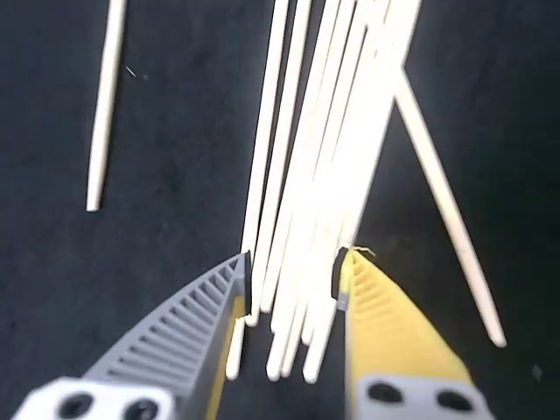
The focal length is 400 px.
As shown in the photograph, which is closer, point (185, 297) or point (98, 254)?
point (185, 297)

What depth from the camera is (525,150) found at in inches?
5.82

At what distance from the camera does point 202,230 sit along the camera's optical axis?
16.3cm

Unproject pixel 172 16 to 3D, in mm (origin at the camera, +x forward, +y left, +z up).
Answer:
(162, 40, 76)

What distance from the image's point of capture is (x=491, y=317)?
0.152 m

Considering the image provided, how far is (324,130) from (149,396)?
0.370 feet

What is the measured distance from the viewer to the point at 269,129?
0.519 feet

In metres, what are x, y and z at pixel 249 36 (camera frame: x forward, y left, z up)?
(0.159, 0.008, 0.067)

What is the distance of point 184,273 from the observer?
0.542ft

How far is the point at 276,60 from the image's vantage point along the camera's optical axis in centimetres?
15.8

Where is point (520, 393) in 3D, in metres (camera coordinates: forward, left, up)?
(0.152, -0.096, -0.072)

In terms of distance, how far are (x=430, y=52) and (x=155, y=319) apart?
0.135 metres

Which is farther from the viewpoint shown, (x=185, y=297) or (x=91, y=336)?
(x=91, y=336)

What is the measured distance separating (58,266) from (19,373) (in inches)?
2.08

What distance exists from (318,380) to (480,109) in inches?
4.80

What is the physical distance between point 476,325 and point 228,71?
138 millimetres

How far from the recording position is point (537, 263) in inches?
5.86

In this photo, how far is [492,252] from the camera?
0.151m

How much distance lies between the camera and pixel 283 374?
0.161 metres

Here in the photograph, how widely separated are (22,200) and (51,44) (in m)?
0.068
